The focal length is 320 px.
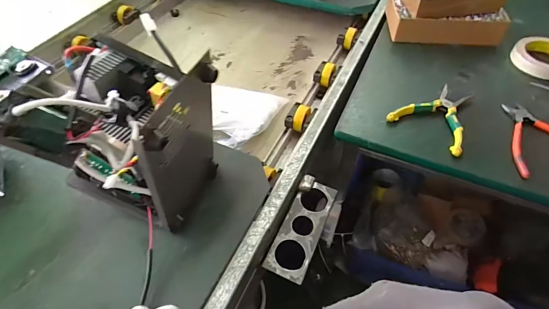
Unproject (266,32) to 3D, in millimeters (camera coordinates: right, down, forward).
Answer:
(-20, -317, 826)

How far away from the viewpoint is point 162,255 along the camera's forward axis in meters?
0.373

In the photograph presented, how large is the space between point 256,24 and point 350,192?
1.644ft

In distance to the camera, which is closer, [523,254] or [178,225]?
[178,225]

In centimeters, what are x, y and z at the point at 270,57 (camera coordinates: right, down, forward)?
(-1.0, -23.0, 76.1)

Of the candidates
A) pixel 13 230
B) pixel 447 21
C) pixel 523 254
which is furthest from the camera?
pixel 523 254

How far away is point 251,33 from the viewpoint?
826mm

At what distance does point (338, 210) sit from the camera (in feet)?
2.252

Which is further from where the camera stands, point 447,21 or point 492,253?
point 492,253

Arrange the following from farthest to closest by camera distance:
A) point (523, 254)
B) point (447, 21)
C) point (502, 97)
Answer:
point (523, 254)
point (447, 21)
point (502, 97)

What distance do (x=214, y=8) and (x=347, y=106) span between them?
1.838 ft

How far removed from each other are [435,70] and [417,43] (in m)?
0.089

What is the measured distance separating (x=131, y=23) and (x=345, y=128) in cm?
62.9

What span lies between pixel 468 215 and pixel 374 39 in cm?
60.0

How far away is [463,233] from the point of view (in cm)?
93.1

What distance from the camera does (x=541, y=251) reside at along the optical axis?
772 mm

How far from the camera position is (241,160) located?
18.14 inches

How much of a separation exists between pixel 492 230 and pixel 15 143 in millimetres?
1037

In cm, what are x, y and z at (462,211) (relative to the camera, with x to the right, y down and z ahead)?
(54.5, 16.4, 92.5)

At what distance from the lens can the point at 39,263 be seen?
38.2 cm

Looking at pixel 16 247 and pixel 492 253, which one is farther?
pixel 492 253

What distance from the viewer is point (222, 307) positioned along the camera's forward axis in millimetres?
346

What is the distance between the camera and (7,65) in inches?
22.89
